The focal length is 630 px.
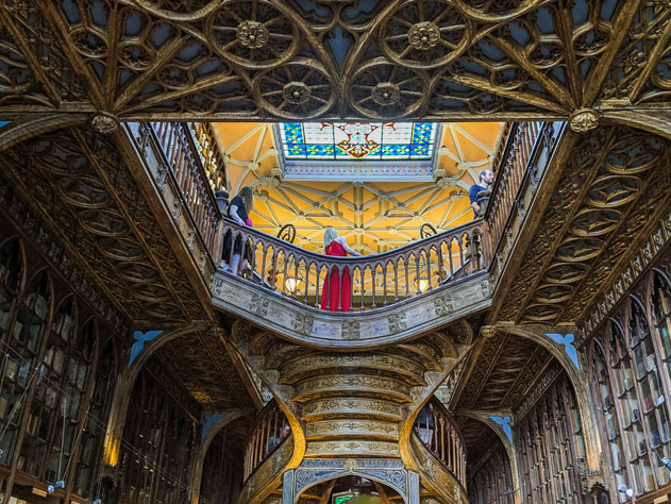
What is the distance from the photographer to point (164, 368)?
964cm

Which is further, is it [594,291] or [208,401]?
[208,401]

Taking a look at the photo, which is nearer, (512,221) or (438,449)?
(512,221)

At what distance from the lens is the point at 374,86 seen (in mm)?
4426

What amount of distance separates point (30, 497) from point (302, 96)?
456 cm

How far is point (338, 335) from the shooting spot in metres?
8.34

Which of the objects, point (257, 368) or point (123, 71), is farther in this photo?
point (257, 368)

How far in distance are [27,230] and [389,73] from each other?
146 inches

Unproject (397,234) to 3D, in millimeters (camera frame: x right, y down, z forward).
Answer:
(1589, -451, 16088)

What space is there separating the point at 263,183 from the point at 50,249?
8.68 m

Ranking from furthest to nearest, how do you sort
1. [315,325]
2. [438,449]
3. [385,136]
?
[385,136] → [438,449] → [315,325]

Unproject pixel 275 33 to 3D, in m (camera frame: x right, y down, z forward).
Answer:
(-0.38, -1.41, 4.06)

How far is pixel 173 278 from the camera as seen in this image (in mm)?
7173

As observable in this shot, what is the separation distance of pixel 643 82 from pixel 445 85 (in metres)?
1.36

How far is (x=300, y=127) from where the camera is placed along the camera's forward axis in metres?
14.3

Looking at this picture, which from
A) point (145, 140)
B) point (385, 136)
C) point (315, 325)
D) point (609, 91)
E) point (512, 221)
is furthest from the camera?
point (385, 136)

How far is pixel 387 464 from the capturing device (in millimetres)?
9582

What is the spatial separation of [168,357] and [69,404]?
2704 millimetres

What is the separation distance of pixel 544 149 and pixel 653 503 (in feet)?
11.7

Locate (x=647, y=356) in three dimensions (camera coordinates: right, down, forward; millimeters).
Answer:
(3089, 1039, 6137)

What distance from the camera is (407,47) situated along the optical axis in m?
4.10

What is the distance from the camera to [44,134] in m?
4.97

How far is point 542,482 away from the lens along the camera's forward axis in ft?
32.0
